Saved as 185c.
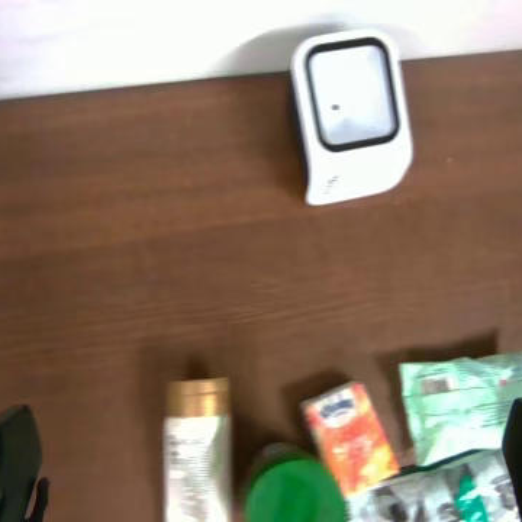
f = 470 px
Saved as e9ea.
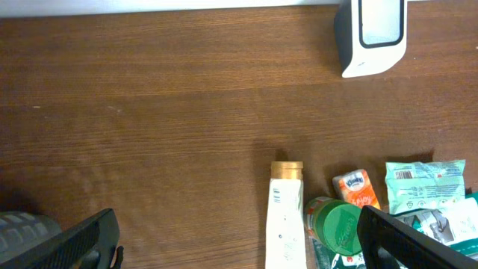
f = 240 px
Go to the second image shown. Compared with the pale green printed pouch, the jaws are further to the left in the image.
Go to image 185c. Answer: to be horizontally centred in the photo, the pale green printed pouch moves left.
